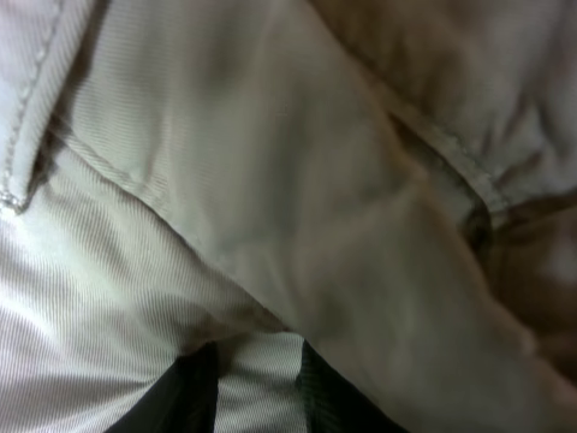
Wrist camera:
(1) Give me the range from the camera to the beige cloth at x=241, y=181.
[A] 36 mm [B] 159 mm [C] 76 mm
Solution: [C] 76 mm
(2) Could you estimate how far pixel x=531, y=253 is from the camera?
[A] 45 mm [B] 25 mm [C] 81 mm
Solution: [C] 81 mm
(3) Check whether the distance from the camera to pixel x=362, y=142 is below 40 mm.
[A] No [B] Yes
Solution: [A] No
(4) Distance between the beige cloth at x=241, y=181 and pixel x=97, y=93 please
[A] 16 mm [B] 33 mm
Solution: [B] 33 mm
